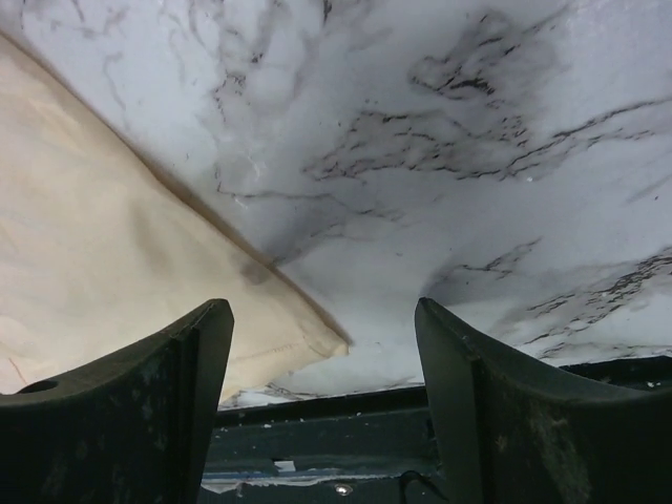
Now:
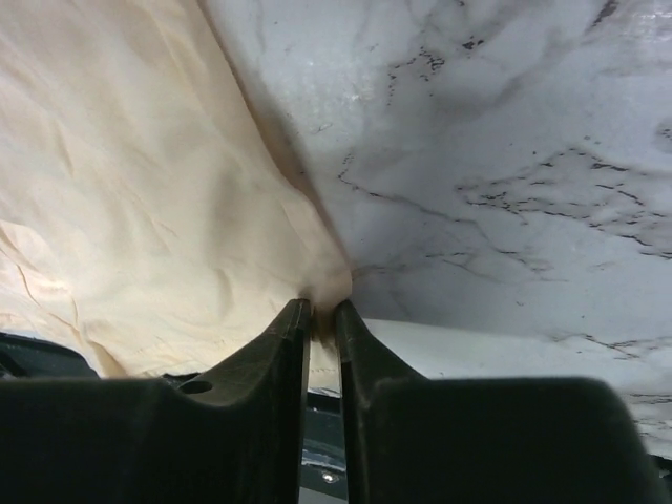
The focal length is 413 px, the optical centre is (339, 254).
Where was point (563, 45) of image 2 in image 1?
[314, 40]
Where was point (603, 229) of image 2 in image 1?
[420, 168]
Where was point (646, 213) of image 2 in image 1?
[440, 145]
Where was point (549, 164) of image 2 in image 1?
[354, 129]
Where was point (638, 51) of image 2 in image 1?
[362, 30]
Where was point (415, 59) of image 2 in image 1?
[225, 81]
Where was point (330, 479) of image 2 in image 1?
[344, 491]
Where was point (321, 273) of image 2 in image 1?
[239, 275]
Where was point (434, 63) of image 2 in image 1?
[239, 80]
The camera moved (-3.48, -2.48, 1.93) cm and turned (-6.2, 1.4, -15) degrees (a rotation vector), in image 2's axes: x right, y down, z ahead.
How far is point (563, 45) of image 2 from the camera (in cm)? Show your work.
Same point in image 1: (314, 40)
Lens distortion: small
Without the rotation = (314, 40) rotated by (6.2, -1.4, 15) degrees = (368, -20)
Disparity in x = 368 − 563 = -195 px
Pixels from centre = 368 − 339 = 29 px
Depth = (focal length × move right − pixels from centre × move ahead) ÷ disparity = (413 × (-3.48) − 29 × 1.93) ÷ (-195) = (-1437.24 − 55.97) ÷ (-195) = -1493.21 ÷ (-195) = 7.7 cm
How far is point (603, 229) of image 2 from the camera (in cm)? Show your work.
Same point in image 1: (420, 168)
Lens distortion: small
Without the rotation = (420, 168) rotated by (6.2, -1.4, 15) degrees = (437, 145)
Disparity in x = 437 − 603 = -166 px
Pixels from centre = 437 − 339 = 98 px
Depth = (focal length × move right − pixels from centre × move ahead) ÷ disparity = (413 × (-3.48) − 98 × 1.93) ÷ (-166) = (-1437.24 − 189.14) ÷ (-166) = -1626.38 ÷ (-166) = 9.8 cm
